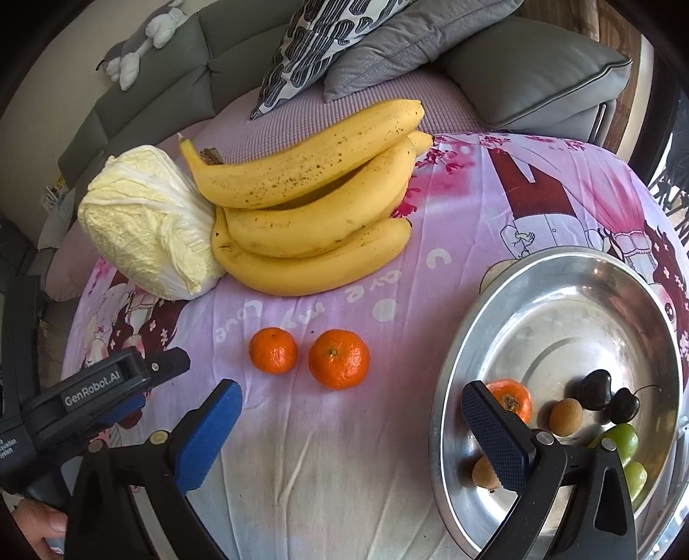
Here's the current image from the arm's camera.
Q: Which has the larger distance to the camera, the spot at pixel 262,312 or the tangerine near 512,398? Format: JSON
A: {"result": "spot at pixel 262,312"}
Q: From the camera, how far is the steel bowl near 560,297 (mm)? Format: JSON
A: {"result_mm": 172}
Q: Judge whether the napa cabbage near 146,219 lies more than 300 mm away from the camera. Format: JSON
A: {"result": false}
Q: I need to know: is the spot at pixel 376,392 over 300 mm from the camera? Format: JSON
A: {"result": false}
Q: Report the depth value at the spot at pixel 440,174. [mm] Format: JSON
A: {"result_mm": 266}
